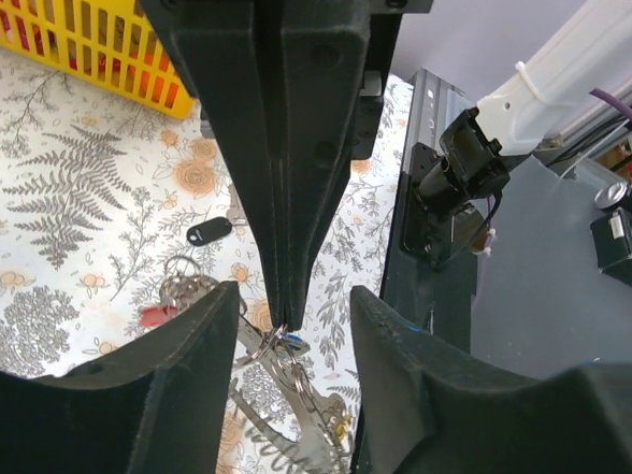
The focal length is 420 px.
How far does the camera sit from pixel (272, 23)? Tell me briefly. Looks like 11.3 cm.
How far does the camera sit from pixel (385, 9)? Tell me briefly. Looks like 11.9 cm.
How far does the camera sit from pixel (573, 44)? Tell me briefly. Looks like 35.9 cm.
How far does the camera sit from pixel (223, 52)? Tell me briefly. Looks like 10.8 cm.
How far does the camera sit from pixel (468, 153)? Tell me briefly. Looks like 46.6 cm.
